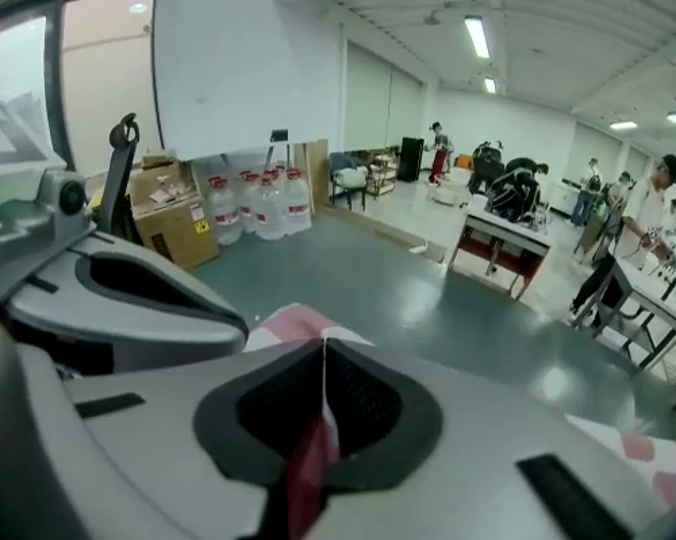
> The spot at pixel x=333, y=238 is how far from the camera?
1.76 m.
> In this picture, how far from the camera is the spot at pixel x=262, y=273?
1.36 m.
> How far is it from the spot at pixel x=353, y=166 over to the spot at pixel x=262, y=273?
2.31 m.
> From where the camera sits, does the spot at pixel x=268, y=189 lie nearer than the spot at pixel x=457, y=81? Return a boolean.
True
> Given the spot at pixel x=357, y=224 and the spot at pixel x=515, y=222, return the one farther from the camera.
The spot at pixel x=357, y=224.
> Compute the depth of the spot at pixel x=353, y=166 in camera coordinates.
2.85 m.
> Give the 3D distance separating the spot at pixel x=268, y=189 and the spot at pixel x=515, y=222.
1.81 m.
